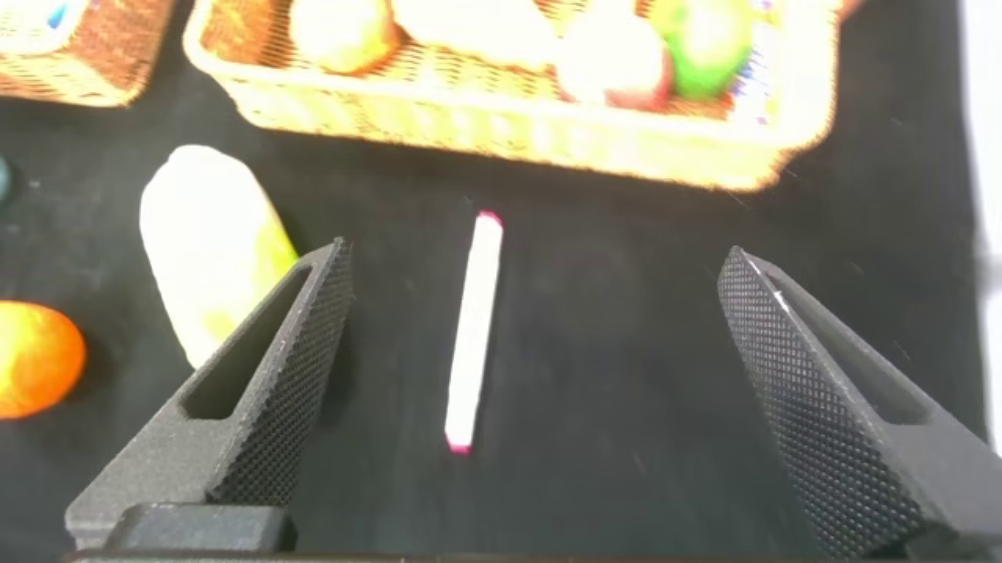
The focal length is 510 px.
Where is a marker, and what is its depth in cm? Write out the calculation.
Position in the image: (475, 327)
Edge pixels: (455, 452), (492, 212)
Apparent size = sqrt((492 - 455)^2 + (452 - 212)^2) = 243 px
True size ≈ 16.0 cm
Distance from the camera = focal length * true size / apparent size = 510 * 16.0 / 243 = 33.6 cm
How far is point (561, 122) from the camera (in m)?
0.31
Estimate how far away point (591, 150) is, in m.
0.34
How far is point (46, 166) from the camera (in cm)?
38.4
